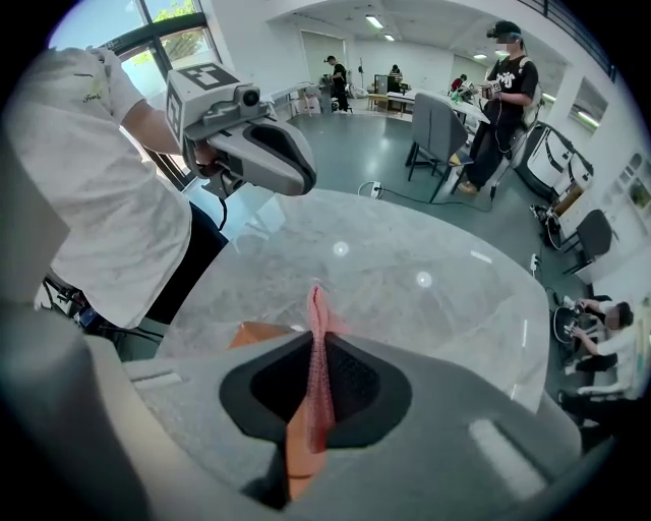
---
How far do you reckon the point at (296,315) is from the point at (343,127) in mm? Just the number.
3035
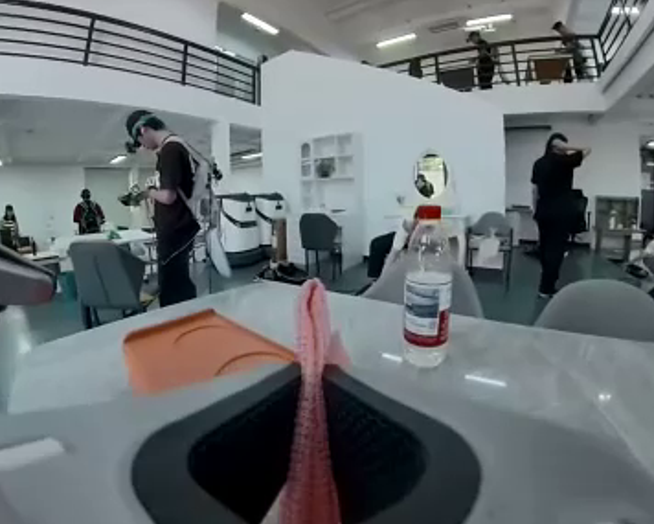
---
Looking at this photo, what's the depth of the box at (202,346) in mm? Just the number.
316
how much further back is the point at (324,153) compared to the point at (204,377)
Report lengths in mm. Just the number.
3666
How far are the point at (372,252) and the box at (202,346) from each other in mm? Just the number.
2632
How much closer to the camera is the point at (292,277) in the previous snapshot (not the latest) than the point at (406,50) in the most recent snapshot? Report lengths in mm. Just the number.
6173
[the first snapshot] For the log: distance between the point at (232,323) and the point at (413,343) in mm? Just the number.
253
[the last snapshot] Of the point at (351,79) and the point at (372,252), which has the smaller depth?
point at (372,252)
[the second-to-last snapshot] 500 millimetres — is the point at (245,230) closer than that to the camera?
Yes
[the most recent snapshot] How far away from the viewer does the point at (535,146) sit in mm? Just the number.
4135
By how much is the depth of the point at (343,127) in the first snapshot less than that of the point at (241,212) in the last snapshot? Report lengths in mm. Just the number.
1608
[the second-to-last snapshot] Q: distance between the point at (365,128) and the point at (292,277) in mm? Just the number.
2917
